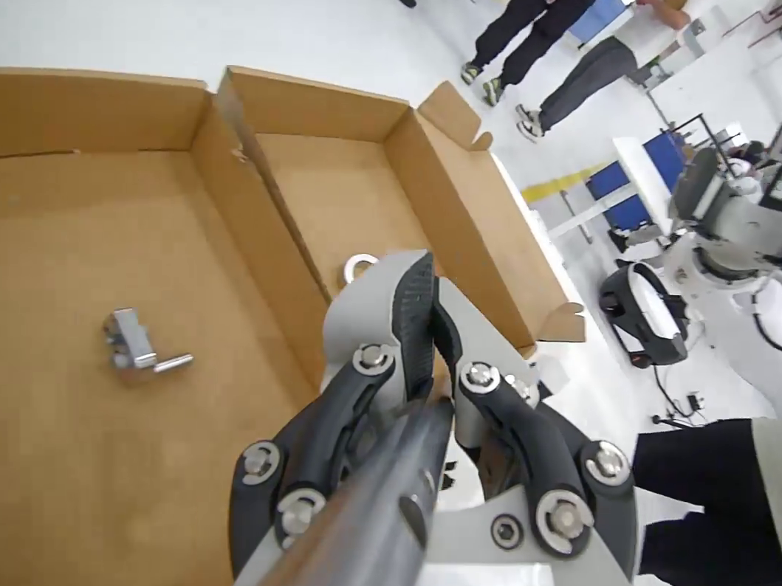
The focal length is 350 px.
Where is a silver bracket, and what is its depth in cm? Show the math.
Pixel: (131, 348)
Endpoints: (105, 322), (166, 371)
Span in pixels = sqrt((166 - 105)^2 + (371 - 322)^2) = 78 px
True span: about 4.4 cm
Depth = focal length * true span / span in pixels = 350 * 4.4 / 78 = 19.7 cm
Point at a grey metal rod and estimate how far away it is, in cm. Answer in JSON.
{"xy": [385, 514], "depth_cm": 5.9}
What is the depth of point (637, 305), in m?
2.194
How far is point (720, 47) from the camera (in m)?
4.719
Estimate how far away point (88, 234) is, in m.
0.213
